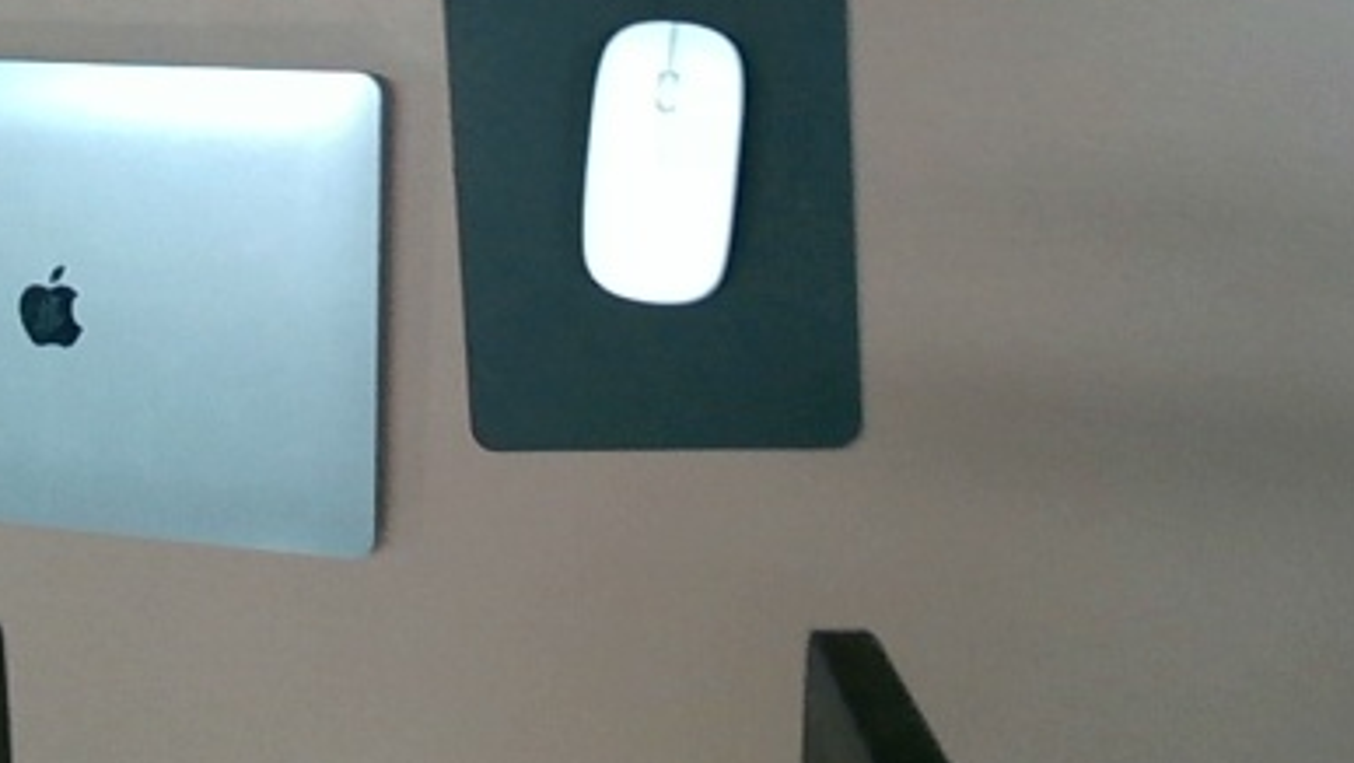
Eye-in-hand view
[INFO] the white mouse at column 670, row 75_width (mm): 59
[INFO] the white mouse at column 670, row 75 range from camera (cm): 53.1
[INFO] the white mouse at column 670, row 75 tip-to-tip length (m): 0.115
